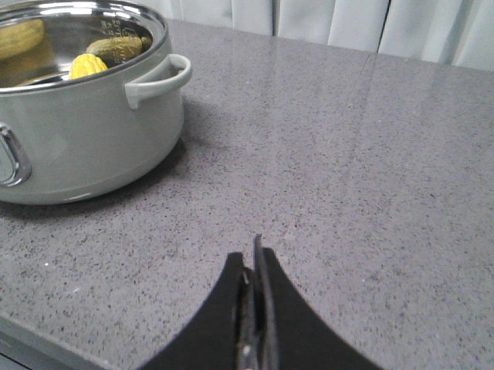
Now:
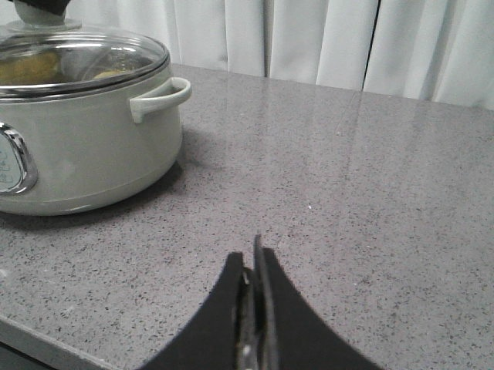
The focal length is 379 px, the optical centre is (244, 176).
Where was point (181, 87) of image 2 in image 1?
[181, 66]
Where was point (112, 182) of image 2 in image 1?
[111, 170]
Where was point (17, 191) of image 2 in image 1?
[12, 184]
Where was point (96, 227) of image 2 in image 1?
[97, 215]
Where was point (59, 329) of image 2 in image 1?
[62, 329]
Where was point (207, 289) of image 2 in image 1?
[210, 286]
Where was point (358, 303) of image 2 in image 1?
[366, 301]
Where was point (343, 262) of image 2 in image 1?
[352, 256]
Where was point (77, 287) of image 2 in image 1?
[79, 282]
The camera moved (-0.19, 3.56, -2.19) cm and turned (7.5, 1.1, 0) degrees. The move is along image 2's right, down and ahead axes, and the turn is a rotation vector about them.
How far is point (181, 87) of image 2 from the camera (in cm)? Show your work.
Match in image 1: (181, 66)
Lens distortion: small
Without the rotation = (181, 66) rotated by (-7.5, -1.1, 0) degrees = (175, 118)
Disparity in y = 118 − 87 = 31 px
Pixels from centre = 118 − 176 = -58 px
Depth = (focal length × move down − pixels from centre × move ahead) ÷ disparity = (379 × 3.56 − (-58) × (-2.19)) ÷ 31 = (1349.24 − 127.02) ÷ 31 = 1222.22 ÷ 31 = 39.4 cm
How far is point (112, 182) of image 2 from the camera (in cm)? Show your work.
Match in image 1: (111, 170)
Lens distortion: small
Without the rotation = (111, 170) rotated by (-7.5, -1.1, 0) degrees = (102, 220)
Disparity in y = 220 − 182 = 38 px
Pixels from centre = 220 − 176 = 44 px
Depth = (focal length × move down − pixels from centre × move ahead) ÷ disparity = (379 × 3.56 − 44 × (-2.19)) ÷ 38 = (1349.24 − (-96.36)) ÷ 38 = 1445.6 ÷ 38 = 38.0 cm
